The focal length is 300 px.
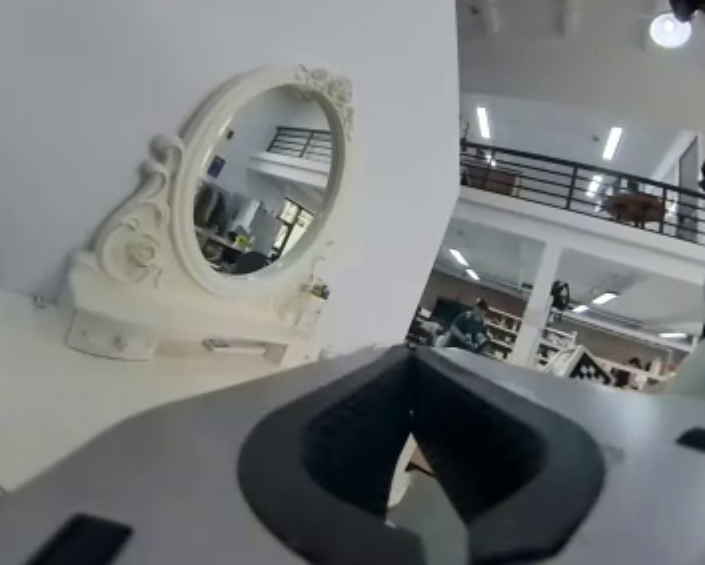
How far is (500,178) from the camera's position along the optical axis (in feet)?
12.909

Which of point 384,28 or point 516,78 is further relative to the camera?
point 516,78

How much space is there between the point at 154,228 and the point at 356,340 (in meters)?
1.143

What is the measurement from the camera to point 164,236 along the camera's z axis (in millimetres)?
623

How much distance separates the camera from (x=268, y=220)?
0.875 metres

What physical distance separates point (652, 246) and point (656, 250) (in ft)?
0.336

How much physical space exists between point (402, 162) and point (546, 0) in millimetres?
4798

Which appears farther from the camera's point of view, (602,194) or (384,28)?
(602,194)

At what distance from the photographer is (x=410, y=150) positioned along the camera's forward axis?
133.7 centimetres

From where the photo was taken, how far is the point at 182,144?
55.7 cm

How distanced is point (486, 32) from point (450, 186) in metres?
4.081

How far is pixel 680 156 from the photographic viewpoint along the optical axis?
3384mm

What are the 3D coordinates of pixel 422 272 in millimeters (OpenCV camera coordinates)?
(493, -61, 2127)

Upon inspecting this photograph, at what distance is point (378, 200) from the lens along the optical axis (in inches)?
50.24

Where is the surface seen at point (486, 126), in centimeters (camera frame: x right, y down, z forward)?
(250.1, -286.7, 475.2)

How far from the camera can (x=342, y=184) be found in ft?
3.191

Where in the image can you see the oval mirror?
[260,188]

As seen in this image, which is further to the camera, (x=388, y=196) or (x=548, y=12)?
(x=548, y=12)
